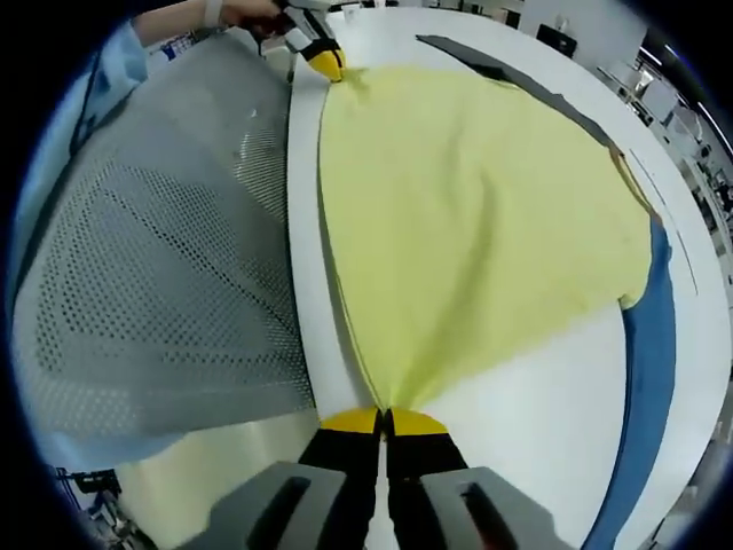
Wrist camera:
I want to know how far point column 439, row 100 is from the camera.

8 in.

does point column 357, row 281 sit closer to the lens than point column 565, row 159 does
(Y/N)

Y.

does the camera sit more than 7 in from point column 317, row 354
(Y/N)

N.

Depth estimate for point column 345, row 306, please.

5 in.

From the camera, how far is point column 393, row 397?

5 in.

Between point column 439, row 100 and point column 565, row 159, what's the distance?

6 in.

How far does point column 310, row 164 lie from the point of view of this shot?

7 in.

